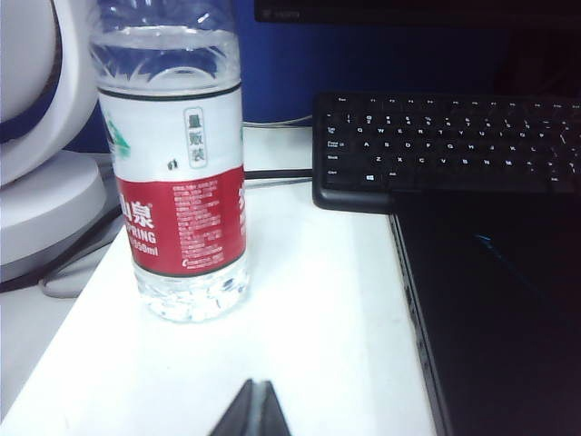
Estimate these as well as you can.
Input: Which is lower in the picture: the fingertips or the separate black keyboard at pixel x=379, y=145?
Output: the fingertips
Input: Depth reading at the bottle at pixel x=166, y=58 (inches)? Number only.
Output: 6.4
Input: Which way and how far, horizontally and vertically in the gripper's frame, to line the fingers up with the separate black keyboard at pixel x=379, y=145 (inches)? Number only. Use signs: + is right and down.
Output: (3.2, 1.7)
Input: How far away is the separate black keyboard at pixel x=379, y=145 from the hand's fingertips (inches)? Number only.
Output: 12.1
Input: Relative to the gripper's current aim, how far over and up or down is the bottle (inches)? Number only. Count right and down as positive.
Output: (-1.7, -2.2)
